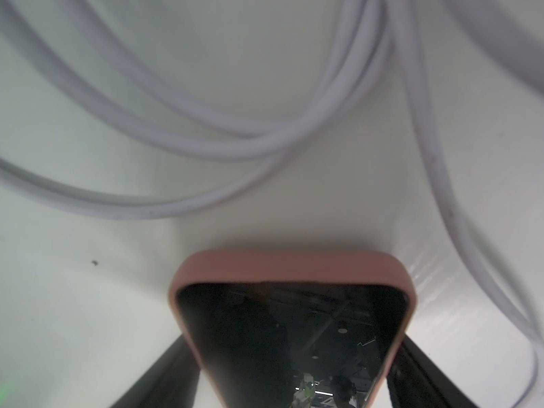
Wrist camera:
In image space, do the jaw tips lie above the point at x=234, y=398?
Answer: yes
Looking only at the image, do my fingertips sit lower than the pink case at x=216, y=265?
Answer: yes
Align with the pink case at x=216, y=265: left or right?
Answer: left
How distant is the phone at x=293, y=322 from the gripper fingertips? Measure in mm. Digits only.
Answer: 27
